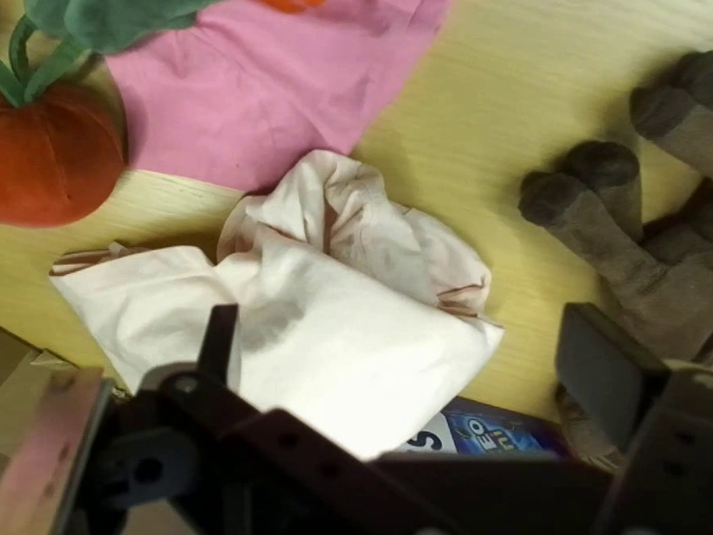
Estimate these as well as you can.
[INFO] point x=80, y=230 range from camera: 33.7cm
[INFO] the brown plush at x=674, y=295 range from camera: 31.9cm
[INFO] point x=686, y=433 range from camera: 9.4cm
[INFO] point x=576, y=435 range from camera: 37.7cm
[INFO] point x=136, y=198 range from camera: 33.0cm
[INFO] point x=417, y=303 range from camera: 31.0cm
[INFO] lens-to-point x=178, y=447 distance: 10.2cm
